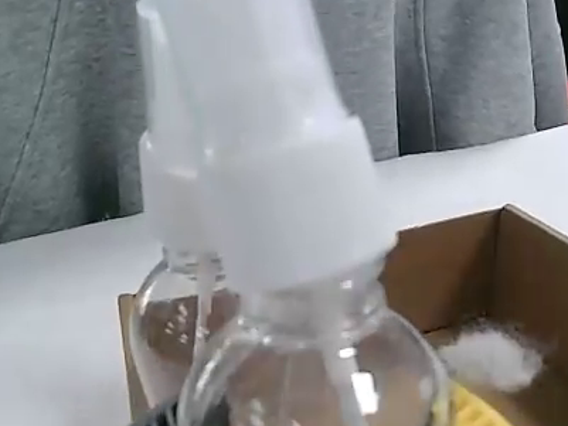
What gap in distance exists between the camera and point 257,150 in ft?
0.365

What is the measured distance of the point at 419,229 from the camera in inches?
9.86

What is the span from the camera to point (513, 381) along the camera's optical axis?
232 mm

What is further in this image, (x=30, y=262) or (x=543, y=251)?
(x=30, y=262)

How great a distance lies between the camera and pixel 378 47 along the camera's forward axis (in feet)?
1.335

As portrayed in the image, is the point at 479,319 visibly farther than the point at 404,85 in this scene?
No

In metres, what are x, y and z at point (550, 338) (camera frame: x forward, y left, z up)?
(0.230, -0.098, -0.046)

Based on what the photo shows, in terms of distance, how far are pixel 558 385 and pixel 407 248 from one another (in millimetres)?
75

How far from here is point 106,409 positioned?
243 mm

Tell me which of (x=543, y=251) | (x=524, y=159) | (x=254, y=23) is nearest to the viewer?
(x=254, y=23)

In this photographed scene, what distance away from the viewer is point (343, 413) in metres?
0.118

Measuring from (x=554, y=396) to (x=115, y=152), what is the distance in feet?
0.911

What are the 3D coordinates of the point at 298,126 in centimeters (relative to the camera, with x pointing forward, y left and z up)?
(11.1, -0.2, 1.5)

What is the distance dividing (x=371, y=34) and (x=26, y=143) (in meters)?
0.215

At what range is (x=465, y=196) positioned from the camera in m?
0.382

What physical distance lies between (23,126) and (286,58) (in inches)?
11.81

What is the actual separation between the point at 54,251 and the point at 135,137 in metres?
0.080

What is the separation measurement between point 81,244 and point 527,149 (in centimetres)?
29.9

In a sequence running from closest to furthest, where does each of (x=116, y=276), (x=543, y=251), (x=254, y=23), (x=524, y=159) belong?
1. (x=254, y=23)
2. (x=543, y=251)
3. (x=116, y=276)
4. (x=524, y=159)

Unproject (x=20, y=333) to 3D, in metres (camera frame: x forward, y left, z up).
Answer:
(0.296, 0.122, -0.056)

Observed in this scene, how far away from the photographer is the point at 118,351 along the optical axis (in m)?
0.276

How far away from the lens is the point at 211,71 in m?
0.113
